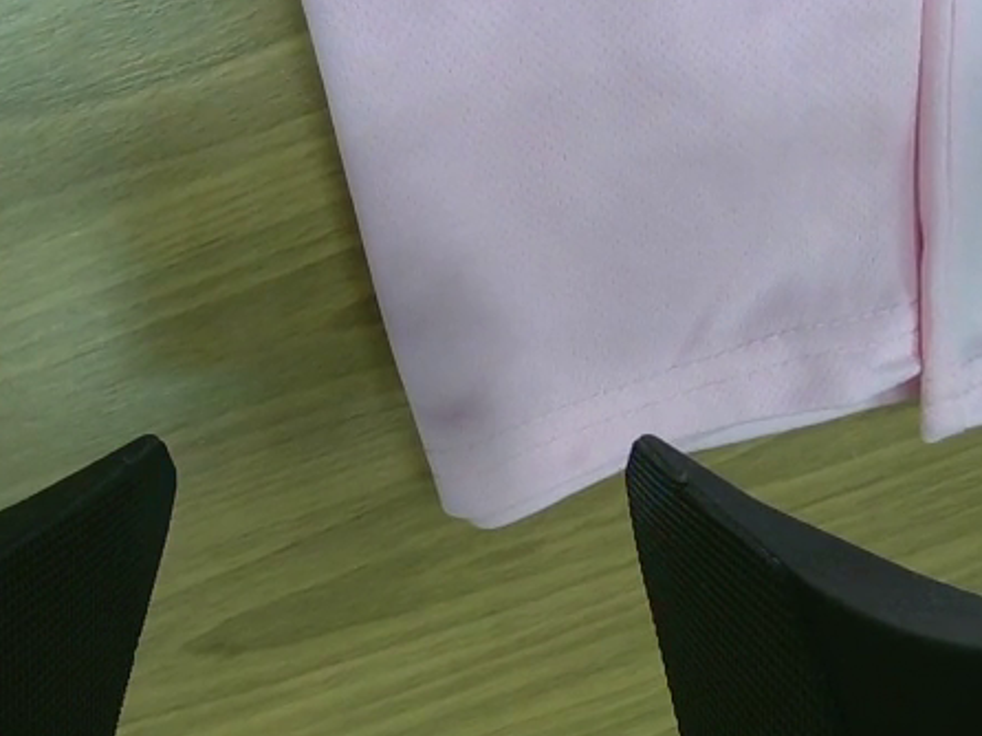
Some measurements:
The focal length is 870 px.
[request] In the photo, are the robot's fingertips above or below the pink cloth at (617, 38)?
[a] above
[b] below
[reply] b
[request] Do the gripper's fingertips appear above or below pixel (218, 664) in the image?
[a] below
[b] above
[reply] b
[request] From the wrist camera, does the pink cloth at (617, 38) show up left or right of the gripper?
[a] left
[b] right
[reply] b
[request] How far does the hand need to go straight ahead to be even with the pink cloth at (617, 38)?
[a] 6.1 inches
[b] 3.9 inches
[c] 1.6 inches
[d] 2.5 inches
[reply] d
